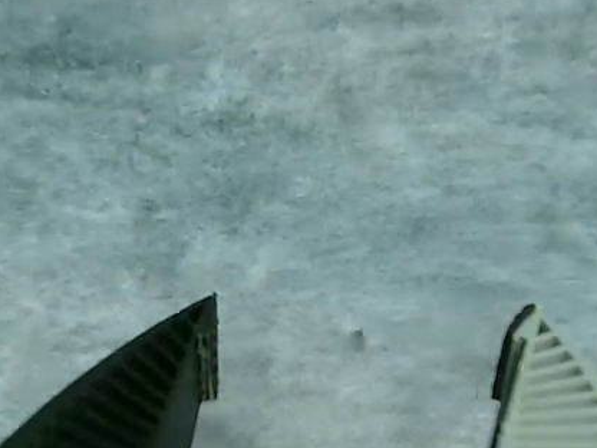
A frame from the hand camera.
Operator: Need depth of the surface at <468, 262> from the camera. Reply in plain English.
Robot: Relative to the camera, the surface at <468, 262> sits at a depth of 12.9 cm.
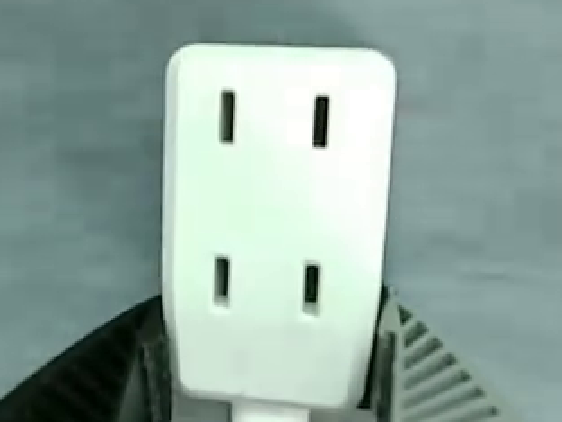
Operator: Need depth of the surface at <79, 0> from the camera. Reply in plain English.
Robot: Relative to the camera, the surface at <79, 0> sits at a depth of 15.7 cm.
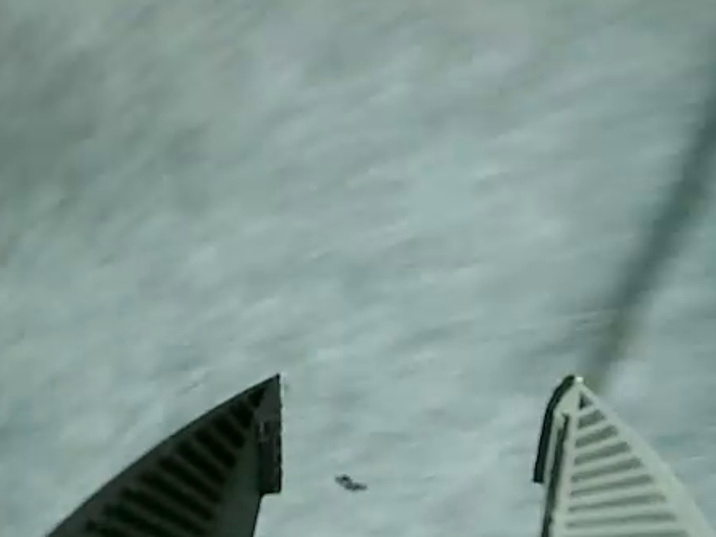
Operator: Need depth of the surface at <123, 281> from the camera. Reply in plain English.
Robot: Relative to the camera, the surface at <123, 281> sits at a depth of 20.0 cm.
